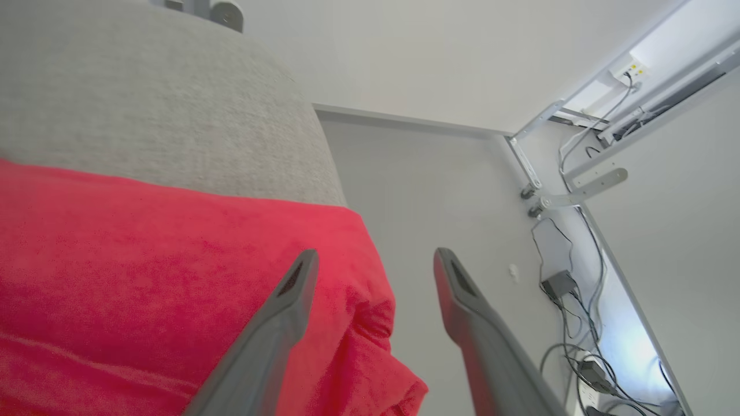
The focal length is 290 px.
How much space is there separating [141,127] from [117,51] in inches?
3.46

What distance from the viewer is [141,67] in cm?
21.8

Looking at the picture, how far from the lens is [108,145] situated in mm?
169

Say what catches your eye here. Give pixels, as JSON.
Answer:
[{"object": "garment", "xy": [150, 271]}, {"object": "power brick", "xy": [555, 284]}]

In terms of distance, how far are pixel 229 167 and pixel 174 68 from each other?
4.52 inches

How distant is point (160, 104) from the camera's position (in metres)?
0.205

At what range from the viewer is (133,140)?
0.586ft

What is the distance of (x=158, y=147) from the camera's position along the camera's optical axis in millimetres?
185

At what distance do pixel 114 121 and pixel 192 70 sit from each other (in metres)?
0.087

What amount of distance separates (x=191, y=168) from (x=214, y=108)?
0.068 metres

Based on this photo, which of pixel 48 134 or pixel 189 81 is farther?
pixel 189 81

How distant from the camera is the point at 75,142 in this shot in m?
0.160

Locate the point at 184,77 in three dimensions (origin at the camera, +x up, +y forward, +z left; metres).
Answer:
(0.107, 0.231, 0.152)

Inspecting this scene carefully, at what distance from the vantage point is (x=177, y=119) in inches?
8.04

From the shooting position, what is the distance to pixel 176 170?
181 millimetres

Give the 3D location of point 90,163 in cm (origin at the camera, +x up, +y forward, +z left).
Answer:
(2.5, 15.8, 16.0)
